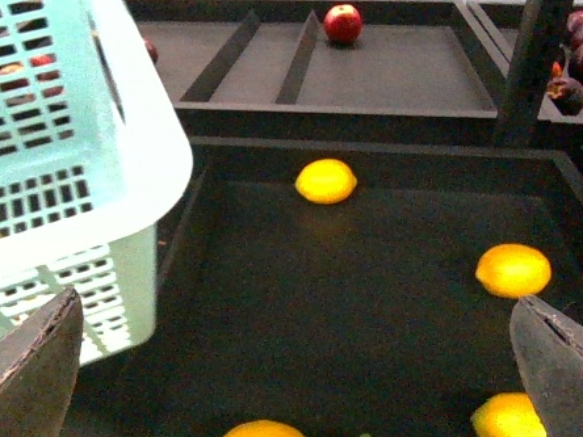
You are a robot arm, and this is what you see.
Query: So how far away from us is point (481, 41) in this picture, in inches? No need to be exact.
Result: 48
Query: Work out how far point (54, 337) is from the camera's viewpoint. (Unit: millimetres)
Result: 84
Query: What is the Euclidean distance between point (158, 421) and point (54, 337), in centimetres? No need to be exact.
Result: 48
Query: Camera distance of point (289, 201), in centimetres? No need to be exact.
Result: 83
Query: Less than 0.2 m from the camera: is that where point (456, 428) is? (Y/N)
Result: N
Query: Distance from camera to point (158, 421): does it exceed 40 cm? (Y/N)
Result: Y
